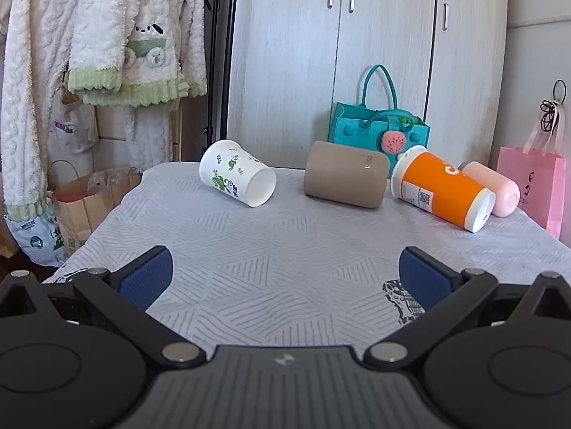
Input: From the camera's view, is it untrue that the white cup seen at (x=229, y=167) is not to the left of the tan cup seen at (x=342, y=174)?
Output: Yes.
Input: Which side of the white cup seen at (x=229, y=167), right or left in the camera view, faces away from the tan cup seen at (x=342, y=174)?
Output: Left.
